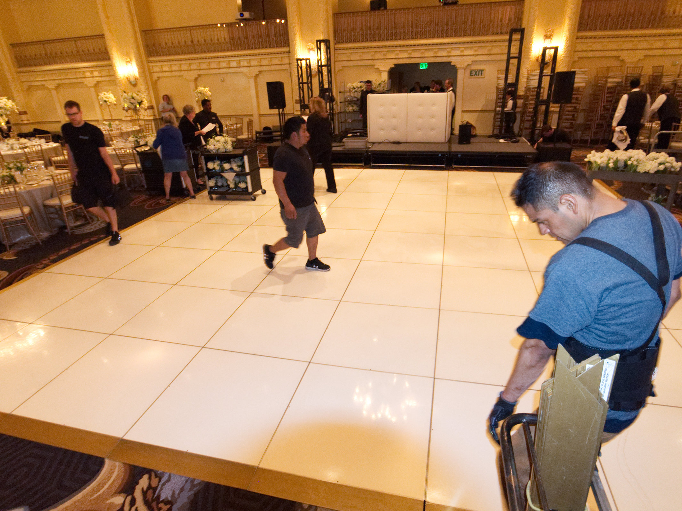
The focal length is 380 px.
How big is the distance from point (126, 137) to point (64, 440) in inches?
379

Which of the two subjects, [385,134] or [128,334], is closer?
[128,334]

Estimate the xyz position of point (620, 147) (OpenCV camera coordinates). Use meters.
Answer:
(4.86, -1.87, 6.40)

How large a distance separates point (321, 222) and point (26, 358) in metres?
2.43

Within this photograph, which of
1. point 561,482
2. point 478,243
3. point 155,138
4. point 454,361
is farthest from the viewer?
point 155,138

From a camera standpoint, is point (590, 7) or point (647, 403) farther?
point (590, 7)

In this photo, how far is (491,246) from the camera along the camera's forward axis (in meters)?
4.04

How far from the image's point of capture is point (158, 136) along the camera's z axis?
5.68m

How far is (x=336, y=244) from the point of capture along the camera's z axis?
168 inches

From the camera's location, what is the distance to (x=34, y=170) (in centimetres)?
555

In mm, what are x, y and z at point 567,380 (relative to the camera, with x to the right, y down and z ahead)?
(329, 182, 540)

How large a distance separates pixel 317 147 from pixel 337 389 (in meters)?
4.21

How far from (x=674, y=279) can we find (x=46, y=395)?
10.7 feet

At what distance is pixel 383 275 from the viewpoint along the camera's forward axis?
3.53 metres

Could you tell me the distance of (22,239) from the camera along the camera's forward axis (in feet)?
16.3

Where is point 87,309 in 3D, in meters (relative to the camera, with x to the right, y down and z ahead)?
(-2.15, 0.46, 3.28)

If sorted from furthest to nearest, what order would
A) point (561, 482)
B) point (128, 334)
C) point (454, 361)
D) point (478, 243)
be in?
point (478, 243) → point (128, 334) → point (454, 361) → point (561, 482)

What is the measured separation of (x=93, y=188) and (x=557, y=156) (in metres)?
7.07

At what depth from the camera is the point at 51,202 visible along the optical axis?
4961 millimetres

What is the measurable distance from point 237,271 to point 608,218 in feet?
10.8

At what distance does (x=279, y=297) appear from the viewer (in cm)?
329

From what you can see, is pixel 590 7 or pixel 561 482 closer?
pixel 561 482

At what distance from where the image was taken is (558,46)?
7.90m
